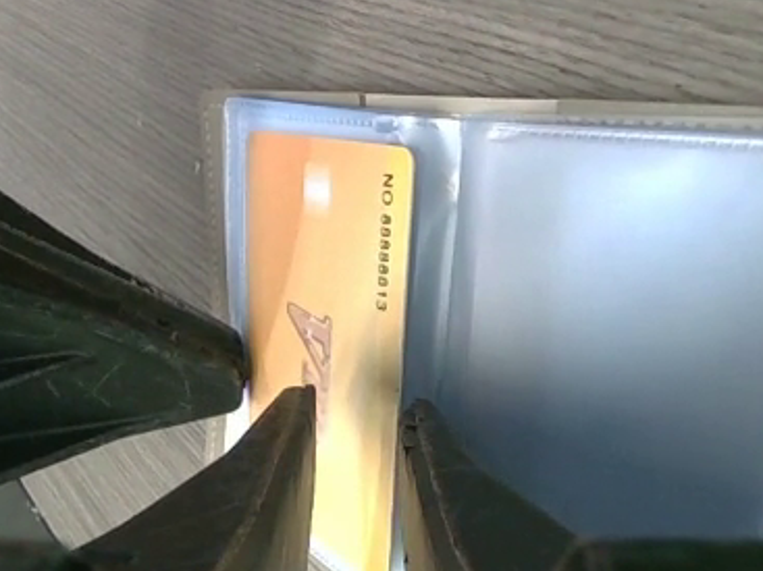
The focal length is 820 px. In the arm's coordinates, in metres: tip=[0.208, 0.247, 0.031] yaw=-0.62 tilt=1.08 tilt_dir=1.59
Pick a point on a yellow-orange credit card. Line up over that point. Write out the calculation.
Yellow-orange credit card: pixel (327, 200)
Spot straight below the gripper: (386, 405)
Offset right in the image: about -0.015 m
Offset up in the image: about 0.040 m
Image right, in the arm's axes = (cos(yaw), sin(yaw)) = (cos(-0.62), sin(-0.62)) = (0.814, -0.581)
Image up, in the arm's axes = (-sin(yaw), cos(yaw)) = (0.581, 0.814)
Move = offset right * image right + offset up * image up = -0.015 * (0.814, -0.581) + 0.040 * (0.581, 0.814) = (0.011, 0.041) m
Target = tip + move = (0.208, 0.247) + (0.011, 0.041) = (0.219, 0.288) m
Length of the move = sqrt(0.011^2 + 0.041^2) = 0.042 m
Lined up before moving (within 0.02 m)? 0.042 >= 0.02, so no
